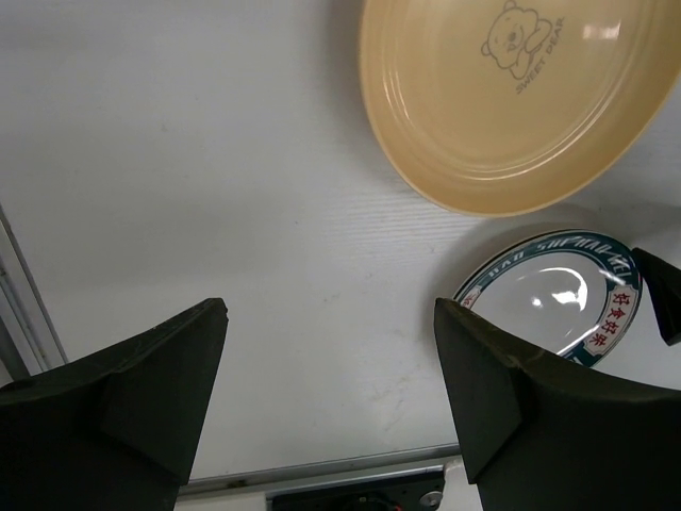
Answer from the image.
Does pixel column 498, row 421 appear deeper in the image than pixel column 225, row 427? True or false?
False
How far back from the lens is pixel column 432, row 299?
Approximately 342 mm
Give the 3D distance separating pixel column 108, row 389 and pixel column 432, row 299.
Approximately 290 mm
